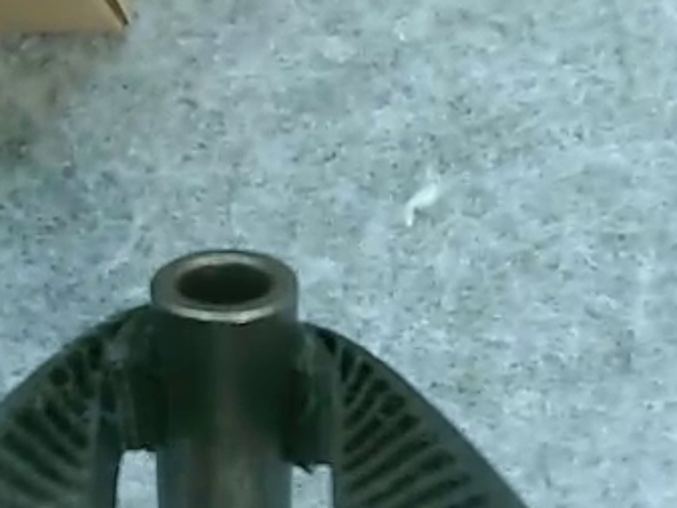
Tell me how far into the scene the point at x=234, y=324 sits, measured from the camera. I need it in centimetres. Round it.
~11 cm
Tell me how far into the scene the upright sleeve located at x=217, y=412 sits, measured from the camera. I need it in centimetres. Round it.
~11 cm
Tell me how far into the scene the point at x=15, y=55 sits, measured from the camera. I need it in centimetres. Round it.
~18 cm
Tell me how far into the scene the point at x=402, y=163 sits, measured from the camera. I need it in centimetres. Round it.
~18 cm
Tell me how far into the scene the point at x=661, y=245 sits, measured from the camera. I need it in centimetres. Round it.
~18 cm
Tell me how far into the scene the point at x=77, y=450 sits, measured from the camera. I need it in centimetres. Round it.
~10 cm
